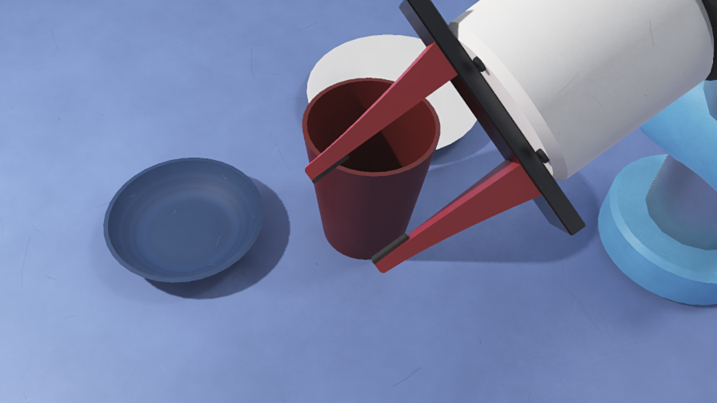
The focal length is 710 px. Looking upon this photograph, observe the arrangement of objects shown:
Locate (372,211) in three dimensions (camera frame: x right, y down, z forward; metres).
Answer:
(0.009, 0.006, 0.444)

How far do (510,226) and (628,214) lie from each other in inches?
3.23

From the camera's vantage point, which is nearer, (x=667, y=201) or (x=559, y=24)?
(x=559, y=24)

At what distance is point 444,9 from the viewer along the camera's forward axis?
27.06 inches

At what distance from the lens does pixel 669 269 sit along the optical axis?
1.526 ft

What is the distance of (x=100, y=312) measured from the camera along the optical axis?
1.529 feet

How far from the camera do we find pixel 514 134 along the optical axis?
8.81 inches

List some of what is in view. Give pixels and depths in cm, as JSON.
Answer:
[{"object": "cup", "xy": [369, 197], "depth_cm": 43.0}, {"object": "bowl", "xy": [183, 220], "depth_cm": 51.1}]

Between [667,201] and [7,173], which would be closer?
[667,201]

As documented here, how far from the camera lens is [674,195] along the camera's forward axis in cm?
45.9

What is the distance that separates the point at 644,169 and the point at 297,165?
25.8 centimetres

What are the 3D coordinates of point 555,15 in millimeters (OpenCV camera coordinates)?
(56, -53, 203)

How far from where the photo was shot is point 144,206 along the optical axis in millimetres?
512

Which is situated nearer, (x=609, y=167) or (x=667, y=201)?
(x=667, y=201)

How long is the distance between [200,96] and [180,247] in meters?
0.16

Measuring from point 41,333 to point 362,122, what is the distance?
32.5cm

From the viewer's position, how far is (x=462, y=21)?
0.717 ft

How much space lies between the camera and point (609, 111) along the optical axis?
0.21 metres
